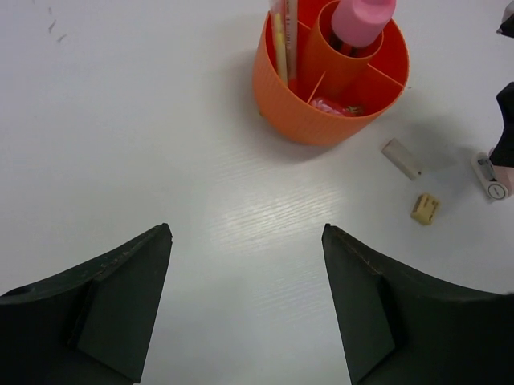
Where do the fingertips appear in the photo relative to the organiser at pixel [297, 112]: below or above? below
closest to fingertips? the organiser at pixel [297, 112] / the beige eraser the organiser
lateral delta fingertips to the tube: right by 8.7 cm
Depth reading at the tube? around 24.1 cm
